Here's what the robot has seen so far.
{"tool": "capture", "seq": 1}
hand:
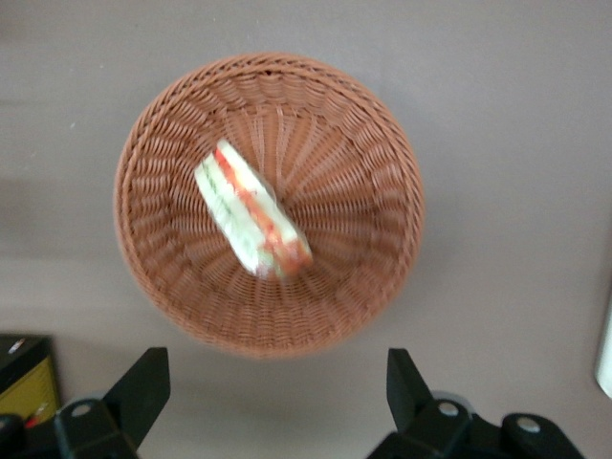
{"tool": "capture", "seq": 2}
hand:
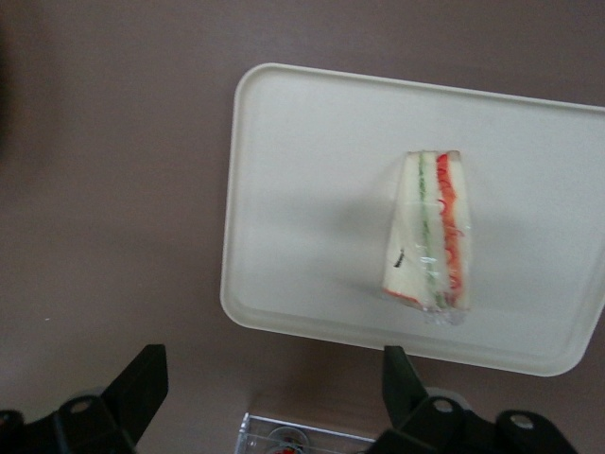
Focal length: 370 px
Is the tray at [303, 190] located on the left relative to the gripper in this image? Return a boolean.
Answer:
False
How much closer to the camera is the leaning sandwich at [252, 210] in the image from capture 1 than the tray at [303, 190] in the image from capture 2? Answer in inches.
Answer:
2.0 inches.
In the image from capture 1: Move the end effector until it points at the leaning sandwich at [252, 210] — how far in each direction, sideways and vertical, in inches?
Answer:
1.3 inches to the left and 1.9 inches up.
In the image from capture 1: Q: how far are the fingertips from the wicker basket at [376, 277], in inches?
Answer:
Roughly 9.0 inches.
